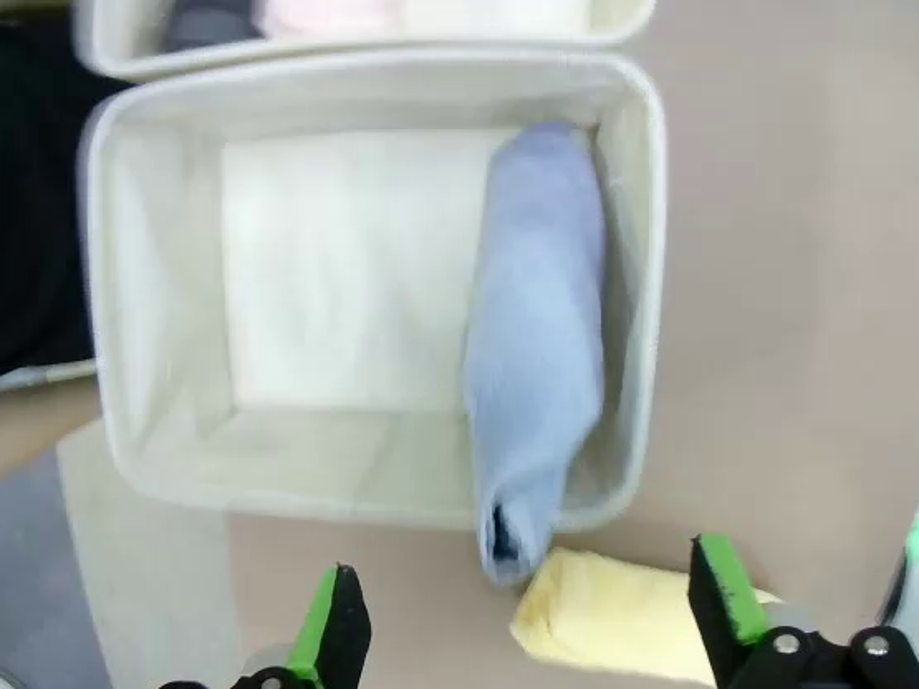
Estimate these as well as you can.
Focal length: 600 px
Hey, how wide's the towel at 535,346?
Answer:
about 2.6 in
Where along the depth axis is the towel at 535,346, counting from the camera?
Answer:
about 10.7 in
